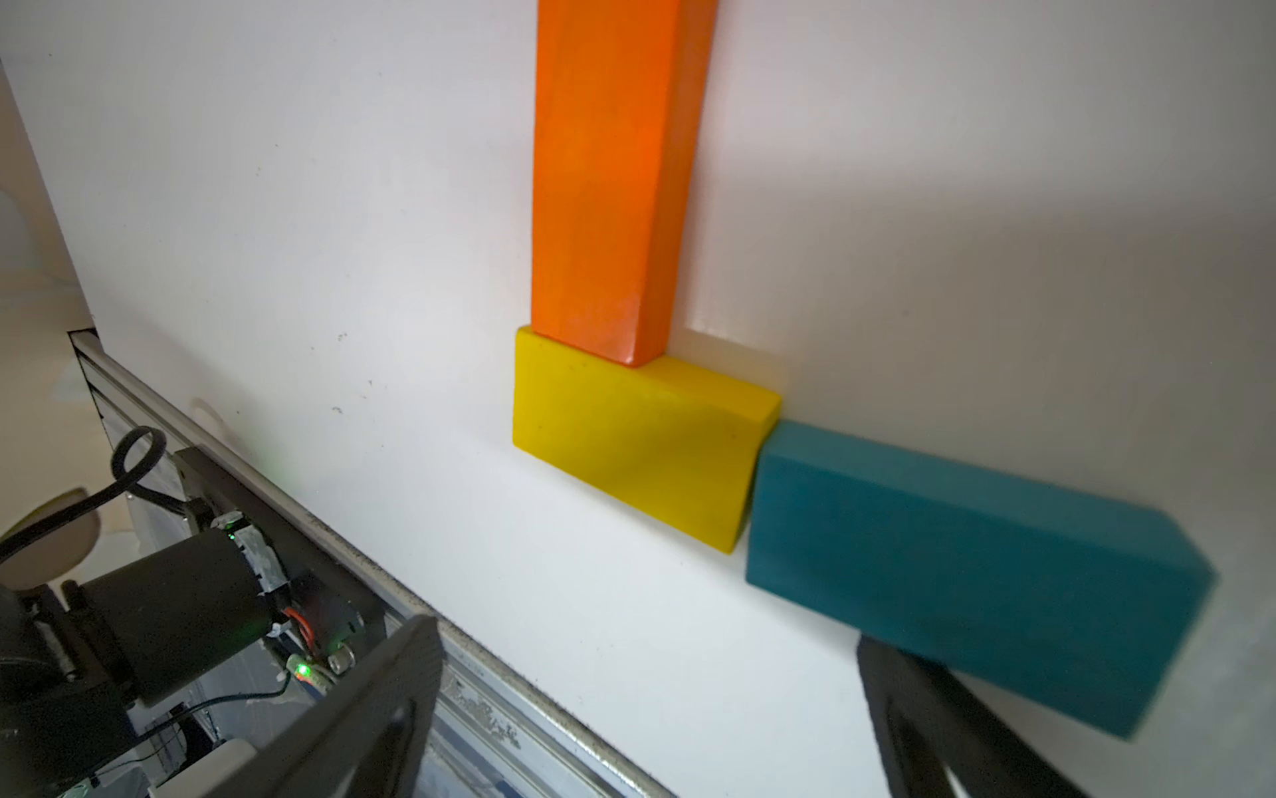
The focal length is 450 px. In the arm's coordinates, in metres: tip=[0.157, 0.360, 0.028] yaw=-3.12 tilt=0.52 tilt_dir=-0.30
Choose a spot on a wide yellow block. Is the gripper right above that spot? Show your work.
Wide yellow block: at (658, 430)
Where the gripper would land: (688, 579)
Offset right in the image ≈ -0.003 m
Offset up in the image ≈ 0.043 m
Image right, in the arm's axes = (cos(yaw), sin(yaw)) = (cos(-3.12), sin(-3.12)) = (-1.000, -0.022)
Image up, in the arm's axes = (-sin(yaw), cos(yaw)) = (0.022, -1.000)
Move = offset right · image right + offset up · image up = -0.003 · (-1.000, -0.022) + 0.043 · (0.022, -1.000) = (0.004, -0.043) m
New position = tip + move = (0.157, 0.360) + (0.004, -0.043) = (0.161, 0.317) m
Length of the move = √(0.004² + (-0.043)²) = 0.043 m
Lined up (within 0.02 m)? 0.043 ≥ 0.02, so no
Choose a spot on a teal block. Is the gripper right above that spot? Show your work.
Teal block: at (1030, 583)
Where the gripper would land: (688, 579)
Offset right in the image ≈ 0.060 m
Offset up in the image ≈ 0.032 m
Image right, in the arm's axes = (cos(yaw), sin(yaw)) = (cos(-3.12), sin(-3.12)) = (-1.000, -0.022)
Image up, in the arm's axes = (-sin(yaw), cos(yaw)) = (0.022, -1.000)
Move = offset right · image right + offset up · image up = 0.060 · (-1.000, -0.022) + 0.032 · (0.022, -1.000) = (-0.059, -0.033) m
New position = tip + move = (0.157, 0.360) + (-0.059, -0.033) = (0.098, 0.327) m
Length of the move = √((-0.059)² + (-0.033)²) = 0.068 m
Lined up (within 0.02 m)? 0.068 ≥ 0.02, so no
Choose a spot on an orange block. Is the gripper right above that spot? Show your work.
Orange block: at (622, 54)
Where the gripper would land: (688, 579)
Offset right in the image ≈ -0.011 m
Offset up in the image ≈ 0.106 m
Image right, in the arm's axes = (cos(yaw), sin(yaw)) = (cos(-3.12), sin(-3.12)) = (-1.000, -0.022)
Image up, in the arm's axes = (-sin(yaw), cos(yaw)) = (0.022, -1.000)
Move = offset right · image right + offset up · image up = -0.011 · (-1.000, -0.022) + 0.106 · (0.022, -1.000) = (0.013, -0.106) m
New position = tip + move = (0.157, 0.360) + (0.013, -0.106) = (0.170, 0.254) m
Length of the move = √(0.013² + (-0.106)²) = 0.107 m
Lined up (within 0.02 m)? 0.107 ≥ 0.02, so no
